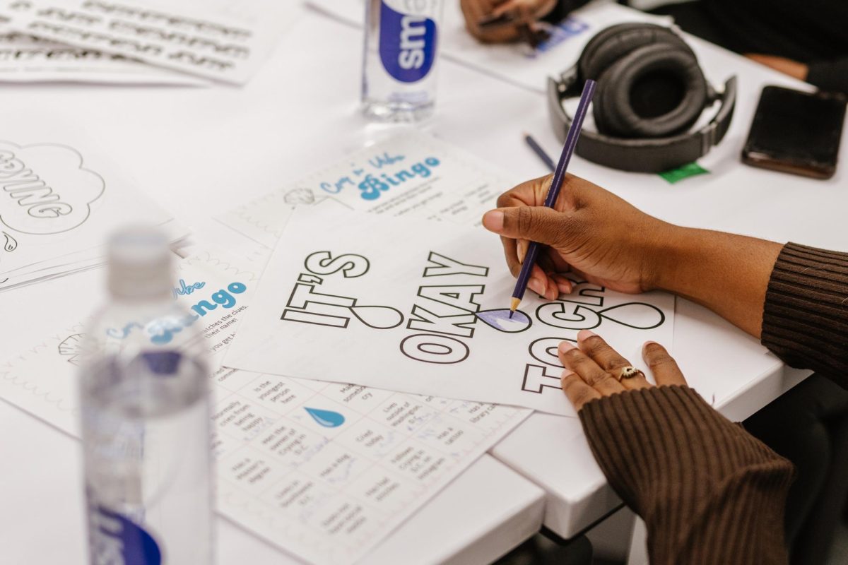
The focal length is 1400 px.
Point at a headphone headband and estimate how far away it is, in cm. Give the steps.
Pixel: (637, 148)
Edge pixels: (551, 124), (719, 141)
Apparent size = sqrt((719 - 551)^2 + (141 - 124)^2) = 169 px
True size ≈ 13.5 cm
Depth = focal length * true size / apparent size = 1400 * 13.5 / 169 = 111.8 cm
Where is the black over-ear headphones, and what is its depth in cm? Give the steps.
Pixel: (641, 100)
Edge pixels: (548, 80), (729, 123)
Apparent size = sqrt((729 - 548)^2 + (123 - 80)^2) = 186 px
True size ≈ 14.9 cm
Depth = focal length * true size / apparent size = 1400 * 14.9 / 186 = 112.2 cm
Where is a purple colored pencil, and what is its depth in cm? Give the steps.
Pixel: (554, 190)
Edge pixels: (509, 317), (591, 80)
Apparent size = sqrt((591 - 509)^2 + (317 - 80)^2) = 251 px
True size ≈ 17.5 cm
Depth = focal length * true size / apparent size = 1400 * 17.5 / 251 = 97.6 cm
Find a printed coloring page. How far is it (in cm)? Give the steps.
Pixel: (424, 313)
Edge pixels: (254, 296), (668, 340)
Apparent size = sqrt((668 - 254)^2 + (340 - 296)^2) = 416 px
True size ≈ 28.0 cm
Depth = focal length * true size / apparent size = 1400 * 28.0 / 416 = 94.2 cm
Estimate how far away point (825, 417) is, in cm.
115.1
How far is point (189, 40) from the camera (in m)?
1.241
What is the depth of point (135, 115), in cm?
114.3
